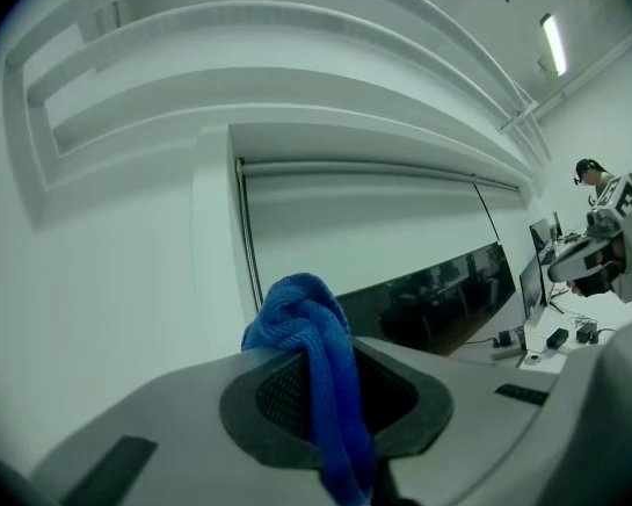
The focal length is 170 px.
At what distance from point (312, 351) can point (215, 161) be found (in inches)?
21.55

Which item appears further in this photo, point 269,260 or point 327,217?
point 327,217

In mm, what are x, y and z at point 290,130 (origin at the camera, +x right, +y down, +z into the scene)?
(-101, -454, 570)

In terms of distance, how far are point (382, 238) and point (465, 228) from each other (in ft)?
2.383

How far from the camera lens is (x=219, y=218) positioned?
0.393 metres

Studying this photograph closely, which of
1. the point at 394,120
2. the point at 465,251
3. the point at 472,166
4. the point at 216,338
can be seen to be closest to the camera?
the point at 216,338

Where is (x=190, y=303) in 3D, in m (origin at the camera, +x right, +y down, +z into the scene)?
(-0.269, 0.108, 0.330)

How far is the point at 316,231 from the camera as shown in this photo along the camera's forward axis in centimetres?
67.9

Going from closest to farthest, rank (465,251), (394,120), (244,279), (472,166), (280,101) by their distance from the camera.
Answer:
(244,279) → (280,101) → (394,120) → (465,251) → (472,166)

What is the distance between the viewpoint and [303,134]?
0.598 meters

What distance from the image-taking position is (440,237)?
0.833 metres

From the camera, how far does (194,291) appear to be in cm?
33.8

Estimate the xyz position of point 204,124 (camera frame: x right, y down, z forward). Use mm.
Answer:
(-387, -431, 465)

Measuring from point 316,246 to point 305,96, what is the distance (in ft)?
2.099

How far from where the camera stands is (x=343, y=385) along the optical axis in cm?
8.0

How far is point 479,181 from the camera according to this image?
3.737 feet

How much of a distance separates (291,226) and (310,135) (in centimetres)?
37.3

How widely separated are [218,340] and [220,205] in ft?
1.013

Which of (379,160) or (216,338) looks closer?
(216,338)

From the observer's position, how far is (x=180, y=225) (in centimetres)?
37.5

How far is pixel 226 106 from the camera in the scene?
0.518 metres

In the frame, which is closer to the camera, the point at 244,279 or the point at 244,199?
the point at 244,279

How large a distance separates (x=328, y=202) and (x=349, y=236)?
0.563 ft
